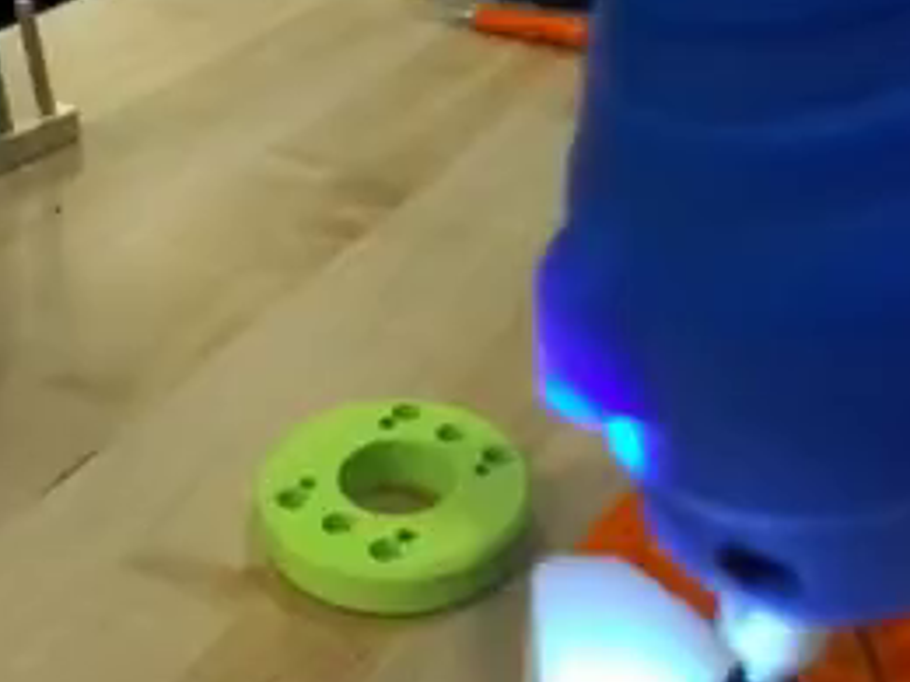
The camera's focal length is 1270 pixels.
width (the green disc seen at (393, 480)):
8.5cm
measured depth of the green disc seen at (393, 480):
43.0cm
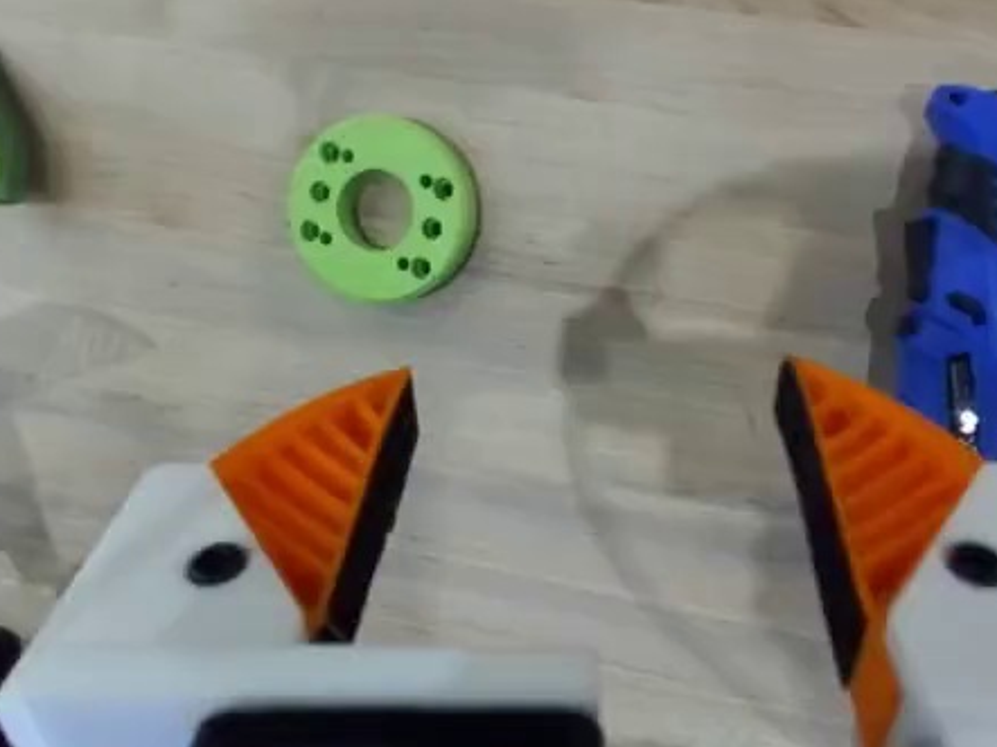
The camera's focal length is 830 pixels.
measured depth of the green disc seen at (368, 145):
39.0cm
